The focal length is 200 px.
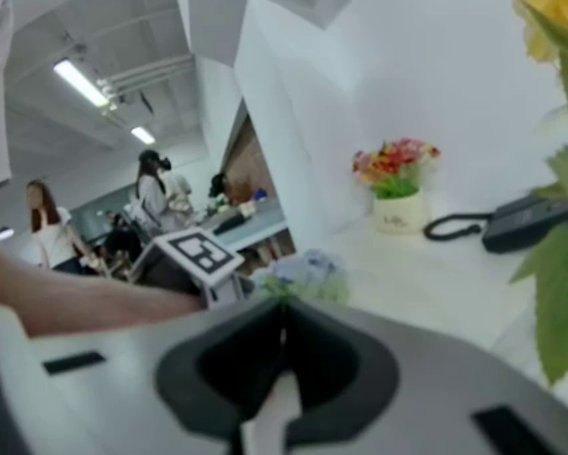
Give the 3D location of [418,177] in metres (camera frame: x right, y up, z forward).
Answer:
(0.275, 0.096, 0.352)

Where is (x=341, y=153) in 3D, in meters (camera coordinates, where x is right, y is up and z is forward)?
(0.157, 0.198, 0.500)

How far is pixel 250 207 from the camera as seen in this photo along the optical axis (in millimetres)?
1199

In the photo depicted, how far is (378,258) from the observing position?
0.348m

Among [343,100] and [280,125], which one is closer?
[343,100]

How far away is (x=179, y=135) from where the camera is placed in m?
4.908

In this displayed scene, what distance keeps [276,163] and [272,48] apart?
39.7cm

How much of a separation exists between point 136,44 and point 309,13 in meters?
3.096

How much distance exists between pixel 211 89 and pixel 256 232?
1716mm

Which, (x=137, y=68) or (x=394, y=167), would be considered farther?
(x=137, y=68)

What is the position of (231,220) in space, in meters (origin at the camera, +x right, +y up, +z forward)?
(-0.285, 0.033, 1.065)

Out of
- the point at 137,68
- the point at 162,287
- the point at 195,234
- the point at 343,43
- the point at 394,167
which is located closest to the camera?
the point at 162,287

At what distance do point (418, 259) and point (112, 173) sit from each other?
6.646 meters

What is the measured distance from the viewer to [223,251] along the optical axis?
0.642ft

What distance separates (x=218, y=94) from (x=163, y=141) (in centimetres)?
453.1

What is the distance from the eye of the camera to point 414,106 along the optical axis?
1.095 ft

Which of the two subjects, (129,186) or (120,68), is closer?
(120,68)

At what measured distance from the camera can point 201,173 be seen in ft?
16.351

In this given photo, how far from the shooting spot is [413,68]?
11.28 inches

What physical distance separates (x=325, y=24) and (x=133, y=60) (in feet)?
11.233

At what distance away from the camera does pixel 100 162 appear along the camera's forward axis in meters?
4.163

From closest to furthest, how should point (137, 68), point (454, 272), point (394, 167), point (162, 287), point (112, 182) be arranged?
point (162, 287), point (454, 272), point (394, 167), point (137, 68), point (112, 182)

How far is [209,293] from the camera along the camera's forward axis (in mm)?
138
